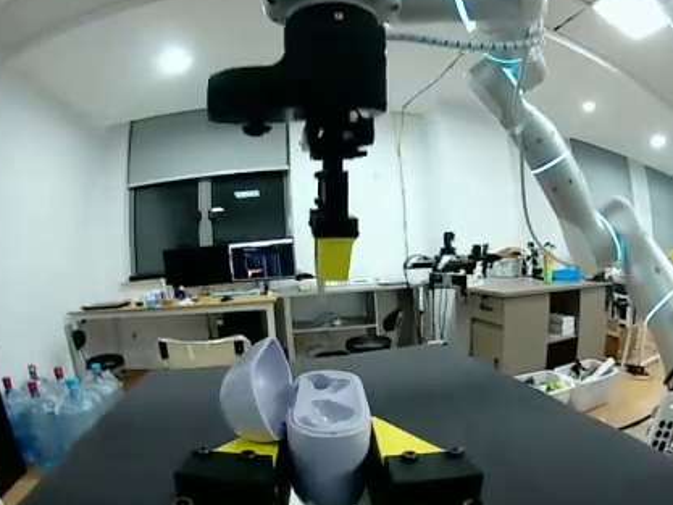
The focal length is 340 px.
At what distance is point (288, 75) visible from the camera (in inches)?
7.13

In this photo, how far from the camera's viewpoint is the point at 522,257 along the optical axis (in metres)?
2.44

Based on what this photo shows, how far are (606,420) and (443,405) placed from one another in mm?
1548

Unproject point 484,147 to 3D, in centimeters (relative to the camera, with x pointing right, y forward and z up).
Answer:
(145.0, 301.8, 106.2)

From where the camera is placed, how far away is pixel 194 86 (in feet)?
7.71

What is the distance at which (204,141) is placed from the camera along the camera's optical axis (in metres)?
2.84

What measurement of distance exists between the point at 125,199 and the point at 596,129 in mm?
5080

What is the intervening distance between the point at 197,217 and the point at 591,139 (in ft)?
15.04

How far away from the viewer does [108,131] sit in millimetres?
2674

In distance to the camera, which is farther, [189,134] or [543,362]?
[189,134]

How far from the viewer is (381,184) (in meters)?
3.00

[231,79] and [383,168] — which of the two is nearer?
[231,79]

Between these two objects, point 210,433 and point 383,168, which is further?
point 383,168

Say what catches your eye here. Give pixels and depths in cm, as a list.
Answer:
- case (328, 421): 8.9 cm

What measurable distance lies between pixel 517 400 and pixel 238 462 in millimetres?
457

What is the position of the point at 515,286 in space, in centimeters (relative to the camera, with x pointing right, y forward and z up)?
(109.3, 186.3, -18.1)

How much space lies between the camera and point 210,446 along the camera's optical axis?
339 millimetres

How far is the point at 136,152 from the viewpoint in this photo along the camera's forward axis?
2752 millimetres
